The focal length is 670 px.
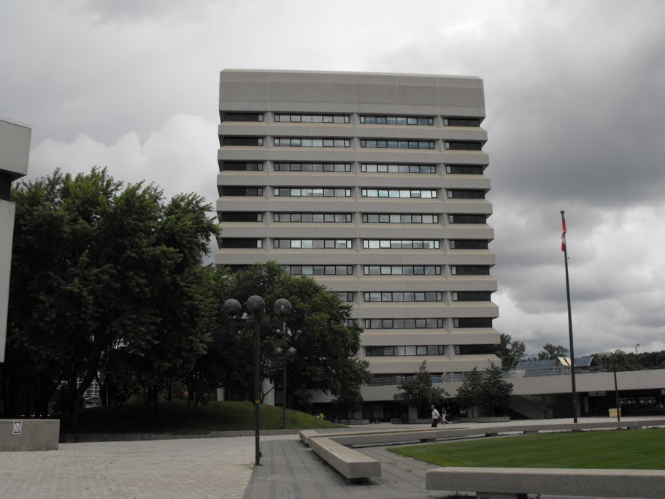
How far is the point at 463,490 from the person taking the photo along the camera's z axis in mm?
10244

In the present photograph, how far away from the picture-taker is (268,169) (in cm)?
7951

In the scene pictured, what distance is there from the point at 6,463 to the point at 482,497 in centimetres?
1349

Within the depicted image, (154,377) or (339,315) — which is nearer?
(154,377)

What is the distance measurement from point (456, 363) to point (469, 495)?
6656 centimetres

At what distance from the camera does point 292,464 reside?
725 inches

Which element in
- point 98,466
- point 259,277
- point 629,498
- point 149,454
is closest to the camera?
point 629,498

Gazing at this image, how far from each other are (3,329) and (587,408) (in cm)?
5214

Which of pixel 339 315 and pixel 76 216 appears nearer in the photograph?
pixel 76 216

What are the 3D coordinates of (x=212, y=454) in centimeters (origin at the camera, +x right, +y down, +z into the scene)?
(-398, 679, 2212)

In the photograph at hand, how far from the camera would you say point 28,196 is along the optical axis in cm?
3365

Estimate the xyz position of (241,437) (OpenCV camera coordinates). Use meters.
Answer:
(-4.91, 10.15, 36.00)

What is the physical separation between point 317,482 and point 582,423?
24639 millimetres

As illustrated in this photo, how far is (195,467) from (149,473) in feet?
4.94

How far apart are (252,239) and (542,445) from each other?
192 ft

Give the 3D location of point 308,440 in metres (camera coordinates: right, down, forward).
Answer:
(-0.90, 7.16, 25.03)

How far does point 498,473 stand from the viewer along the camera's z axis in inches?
395

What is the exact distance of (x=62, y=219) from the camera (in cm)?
3279

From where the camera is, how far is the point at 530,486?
9.68 m

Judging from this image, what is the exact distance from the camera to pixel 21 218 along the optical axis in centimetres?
3287

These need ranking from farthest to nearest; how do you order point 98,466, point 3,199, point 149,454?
point 3,199 > point 149,454 > point 98,466

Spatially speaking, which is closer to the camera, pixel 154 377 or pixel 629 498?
pixel 629 498

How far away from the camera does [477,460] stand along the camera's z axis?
17.0 m
